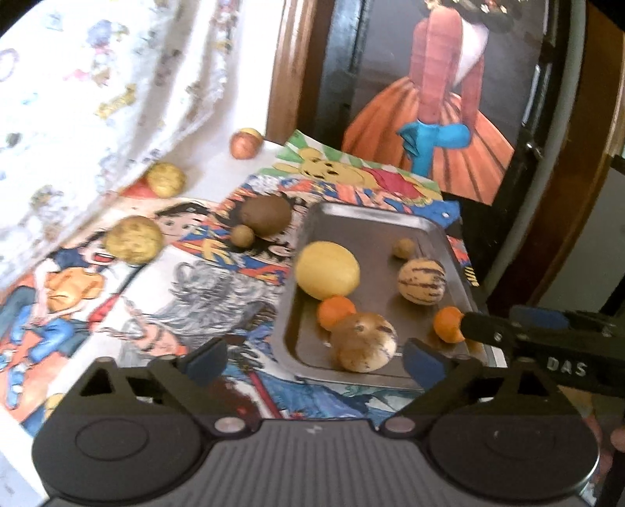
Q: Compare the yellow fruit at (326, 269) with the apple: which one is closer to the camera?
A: It's the yellow fruit.
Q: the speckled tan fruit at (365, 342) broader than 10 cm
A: No
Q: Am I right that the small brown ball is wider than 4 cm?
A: No
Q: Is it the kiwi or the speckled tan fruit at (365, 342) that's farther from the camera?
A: The kiwi, I'd say.
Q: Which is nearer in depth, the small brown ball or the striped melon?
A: It looks like the striped melon is nearer.
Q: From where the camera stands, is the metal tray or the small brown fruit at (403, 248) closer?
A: It's the small brown fruit.
